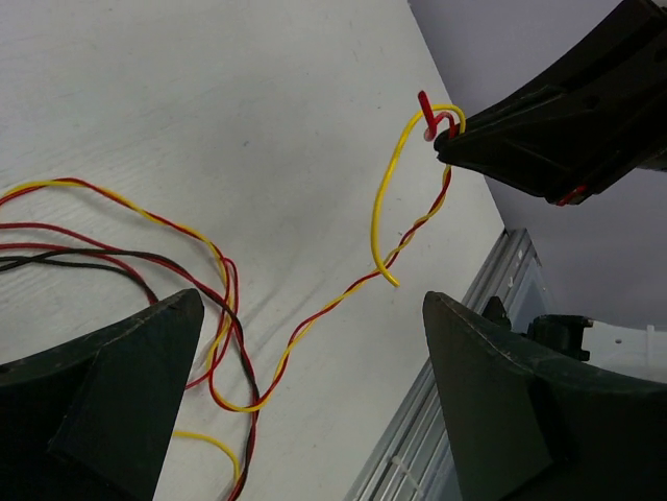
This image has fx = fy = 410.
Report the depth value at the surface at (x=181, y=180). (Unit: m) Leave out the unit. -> 0.338
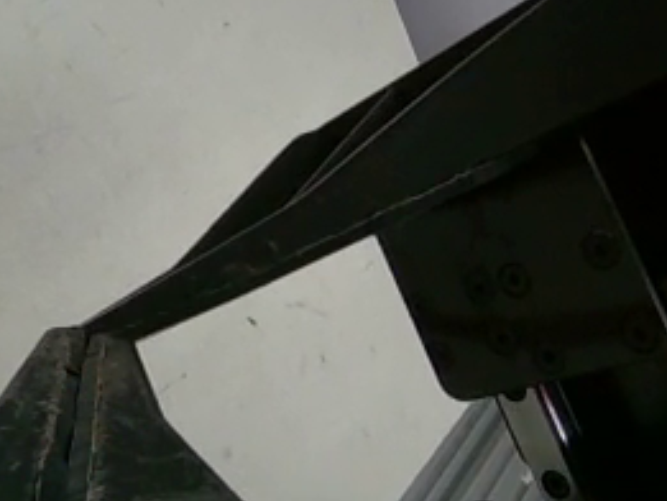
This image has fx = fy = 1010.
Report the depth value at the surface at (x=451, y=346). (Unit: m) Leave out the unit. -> 0.201
